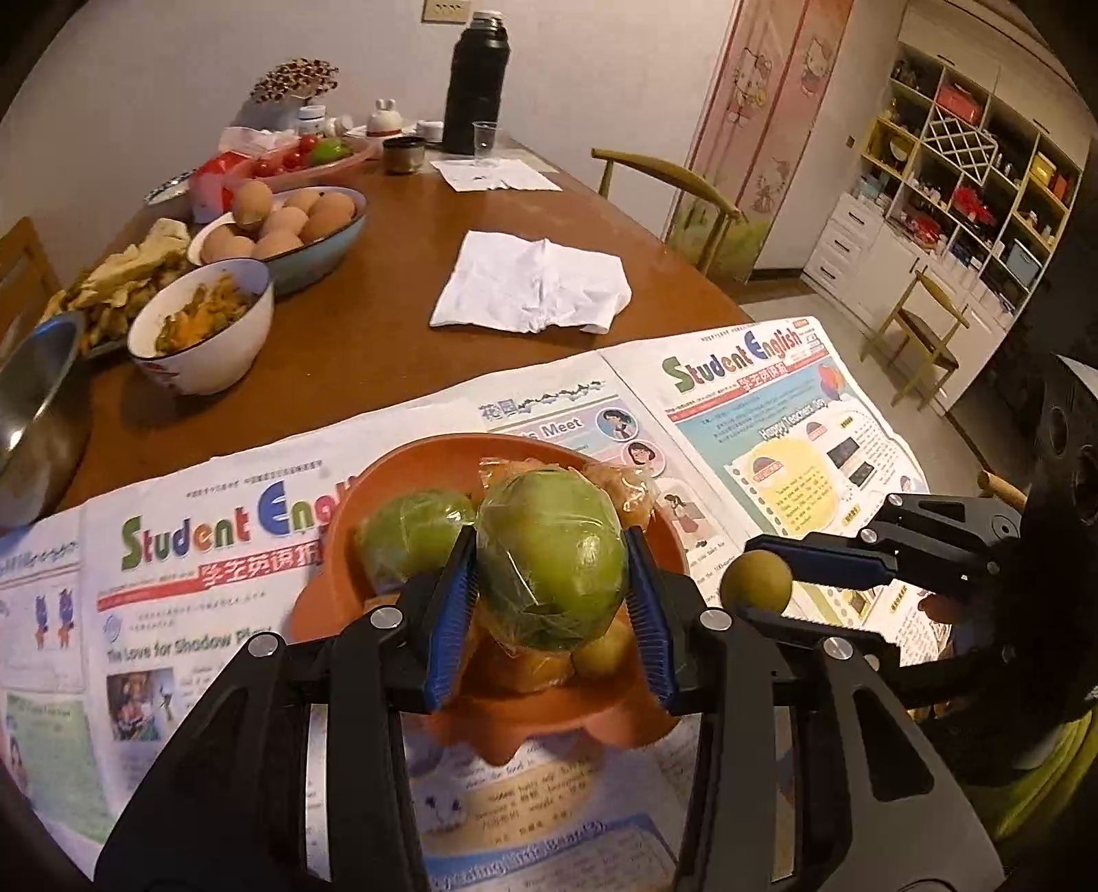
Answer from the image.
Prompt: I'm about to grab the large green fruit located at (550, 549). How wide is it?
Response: 3.6cm.

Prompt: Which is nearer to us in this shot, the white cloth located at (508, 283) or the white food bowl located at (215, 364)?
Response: The white food bowl.

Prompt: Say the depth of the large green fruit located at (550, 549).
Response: 9.4cm.

